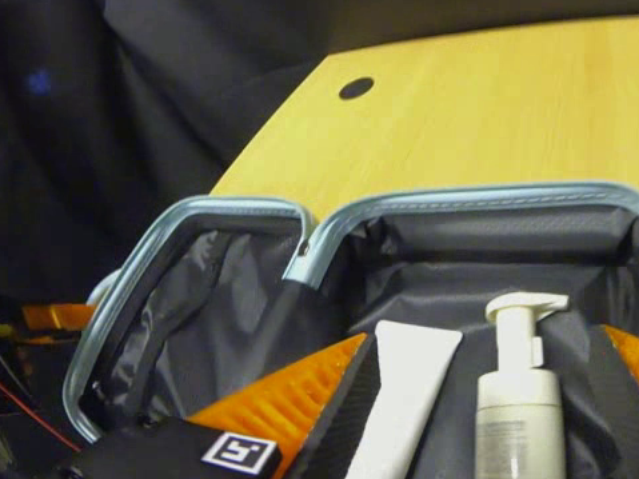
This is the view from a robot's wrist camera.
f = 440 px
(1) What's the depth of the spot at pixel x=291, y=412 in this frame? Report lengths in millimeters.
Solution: Approx. 113 millimeters.
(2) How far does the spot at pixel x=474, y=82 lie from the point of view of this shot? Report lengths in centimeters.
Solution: Approx. 47.1 centimeters.
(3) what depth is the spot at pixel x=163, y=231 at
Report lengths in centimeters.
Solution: Approx. 46.1 centimeters.
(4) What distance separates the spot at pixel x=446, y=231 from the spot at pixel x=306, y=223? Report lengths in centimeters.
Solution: Approx. 11.7 centimeters.
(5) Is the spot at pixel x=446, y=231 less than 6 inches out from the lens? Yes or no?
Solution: No.
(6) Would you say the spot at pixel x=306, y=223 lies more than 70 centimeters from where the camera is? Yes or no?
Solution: No.
